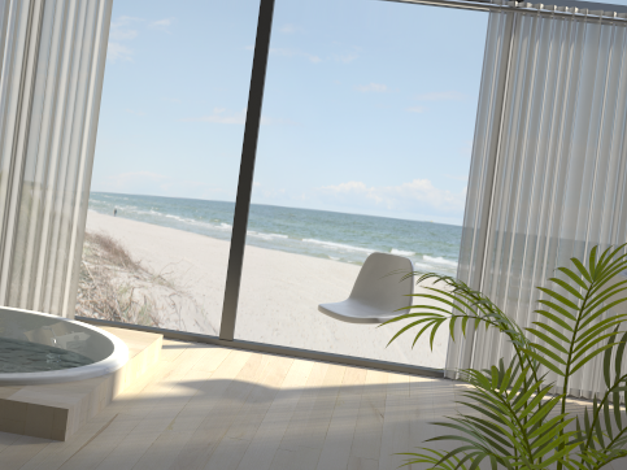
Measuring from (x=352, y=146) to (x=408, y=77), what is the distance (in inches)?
50.4

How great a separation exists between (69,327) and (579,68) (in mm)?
3003

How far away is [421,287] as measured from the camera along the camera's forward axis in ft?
54.9

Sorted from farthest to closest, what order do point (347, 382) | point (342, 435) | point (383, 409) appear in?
point (347, 382) → point (383, 409) → point (342, 435)

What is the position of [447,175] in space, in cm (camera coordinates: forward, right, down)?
(1656, 192, -86)

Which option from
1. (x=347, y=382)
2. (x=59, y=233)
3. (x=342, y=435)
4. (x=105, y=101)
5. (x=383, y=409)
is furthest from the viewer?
(x=105, y=101)

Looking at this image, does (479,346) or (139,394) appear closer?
(139,394)

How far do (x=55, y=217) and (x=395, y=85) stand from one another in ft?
34.8

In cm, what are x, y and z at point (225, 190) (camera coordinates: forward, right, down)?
(1669, -129, -65)

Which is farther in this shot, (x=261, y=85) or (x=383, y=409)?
(x=261, y=85)

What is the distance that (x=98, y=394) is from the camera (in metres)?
4.83

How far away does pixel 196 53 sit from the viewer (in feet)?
53.8

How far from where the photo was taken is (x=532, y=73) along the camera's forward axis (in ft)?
20.2

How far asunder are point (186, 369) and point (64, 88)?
5.83ft

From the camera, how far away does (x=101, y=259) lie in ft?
53.9

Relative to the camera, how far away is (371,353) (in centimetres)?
1691

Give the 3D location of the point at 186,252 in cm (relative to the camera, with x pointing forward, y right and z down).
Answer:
(1671, -185, 25)

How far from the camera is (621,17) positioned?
6.13 meters

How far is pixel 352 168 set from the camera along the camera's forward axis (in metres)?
16.7

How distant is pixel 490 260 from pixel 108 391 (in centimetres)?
231

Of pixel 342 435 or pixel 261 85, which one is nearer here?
pixel 342 435

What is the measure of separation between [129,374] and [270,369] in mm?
996

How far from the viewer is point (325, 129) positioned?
16662 mm
